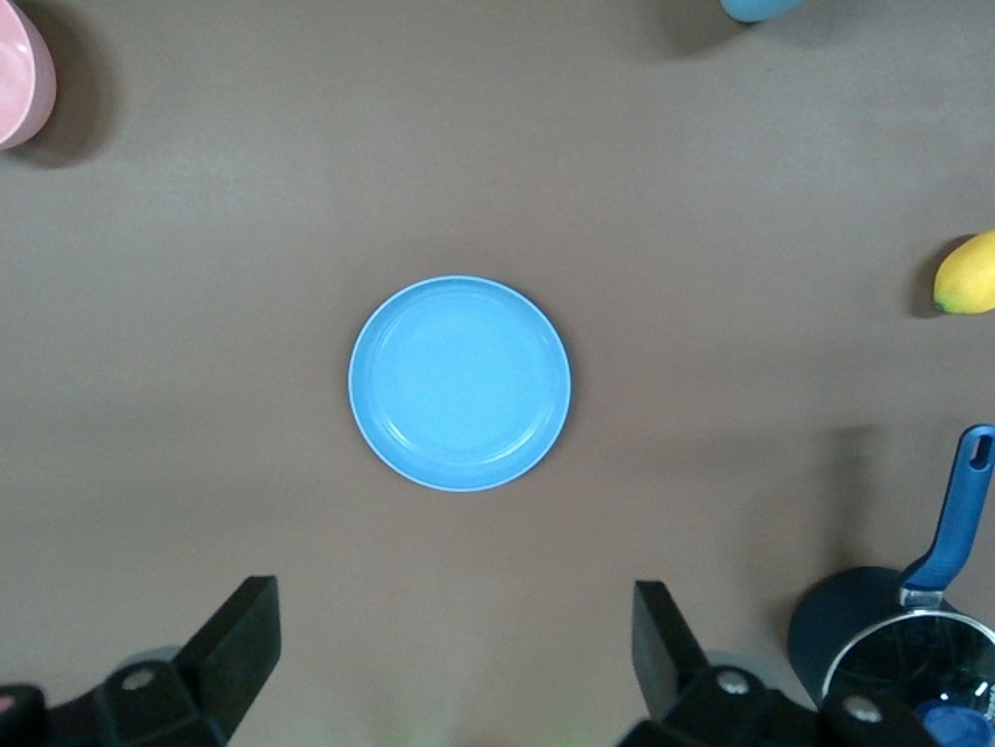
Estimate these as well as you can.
In the gripper's forward direction, the gap from the tips to the blue plate near (459, 385) measures 0.40 m.
Compared with the jaws, the blue plate near (459, 385) is off to the left.
